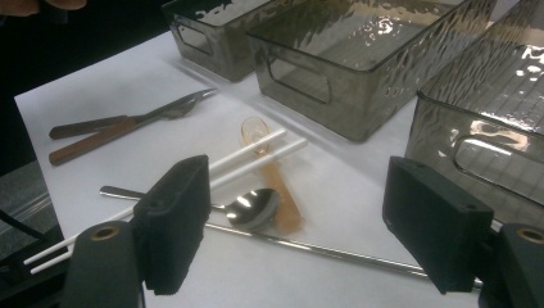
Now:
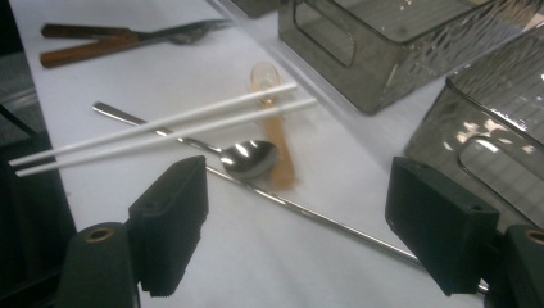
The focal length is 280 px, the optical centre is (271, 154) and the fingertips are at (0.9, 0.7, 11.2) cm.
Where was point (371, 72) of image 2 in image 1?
[350, 103]
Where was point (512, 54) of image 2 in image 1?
[475, 58]
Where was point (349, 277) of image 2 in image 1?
out of view
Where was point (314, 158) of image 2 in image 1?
[317, 194]
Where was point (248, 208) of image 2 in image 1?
[260, 258]
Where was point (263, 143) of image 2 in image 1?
[263, 190]
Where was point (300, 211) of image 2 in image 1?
[312, 249]
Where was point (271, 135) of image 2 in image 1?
[270, 181]
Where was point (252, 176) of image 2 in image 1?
[258, 224]
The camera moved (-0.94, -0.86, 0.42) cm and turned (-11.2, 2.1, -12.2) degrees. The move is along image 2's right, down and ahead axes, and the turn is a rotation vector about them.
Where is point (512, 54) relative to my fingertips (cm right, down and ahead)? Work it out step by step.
Same point in image 1: (475, 58)
Lens distortion: small
Corrected for the turn = (475, 58) rotated by (11.2, -2.1, 12.2) degrees = (496, 44)
Disparity in x = 496 - 512 = -16 px
Pixels from centre = 496 - 271 = 225 px
Depth = (focal length * move right - pixels from centre * move ahead) / disparity = (280 * (-0.94) - 225 * 0.42) / (-16) = (-263.2 - 94.5) / (-16) = -357.7 / (-16) = 22.4 cm
Right of the camera ≈ 19.5 cm
Down from the camera ≈ -8.1 cm
From the fingertips = (right, down, depth) - fingertips = (19.5, -8.1, 22.4) - (0.9, 0.7, 11.2) = (18.6, -8.8, 11.2) cm
If I closed now, would that point be between the fingertips? no
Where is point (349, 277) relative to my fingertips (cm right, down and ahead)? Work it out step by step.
Same point in image 1: out of view, so can't triangulate
Estimated depth ≈ 17.9 cm
Right of the camera = (x - centre x) * depth / focal length = (349 - 271) * 17.9 / 280 = 5.0 cm
Down from the camera = (y - centre y) * depth / focal length = (277 - 154) * 17.9 / 280 = 7.9 cm
From the fingertips = (right, down, depth) - fingertips = (5.0, 7.9, 17.9) - (0.9, 0.7, 11.2) = (4.1, 7.2, 6.7) cm
If I closed now, would that point be between the fingertips? no
